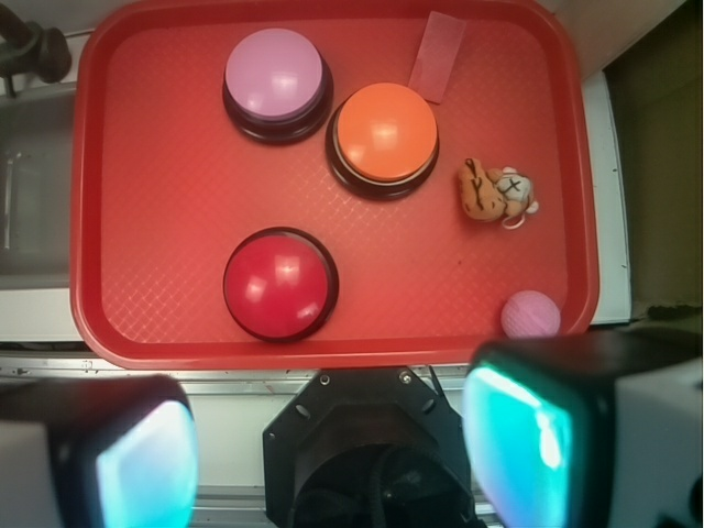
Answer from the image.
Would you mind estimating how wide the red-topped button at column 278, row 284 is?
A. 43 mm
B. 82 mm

B. 82 mm

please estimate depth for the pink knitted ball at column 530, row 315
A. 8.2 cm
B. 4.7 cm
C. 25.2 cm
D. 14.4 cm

C. 25.2 cm

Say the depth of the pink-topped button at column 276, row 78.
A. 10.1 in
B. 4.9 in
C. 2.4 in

A. 10.1 in

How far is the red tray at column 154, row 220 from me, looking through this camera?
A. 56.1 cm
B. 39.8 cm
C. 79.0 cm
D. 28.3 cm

D. 28.3 cm

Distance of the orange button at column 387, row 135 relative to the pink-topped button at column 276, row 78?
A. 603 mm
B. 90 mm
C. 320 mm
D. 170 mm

B. 90 mm

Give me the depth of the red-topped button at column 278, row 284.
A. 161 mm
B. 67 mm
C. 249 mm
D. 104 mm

C. 249 mm

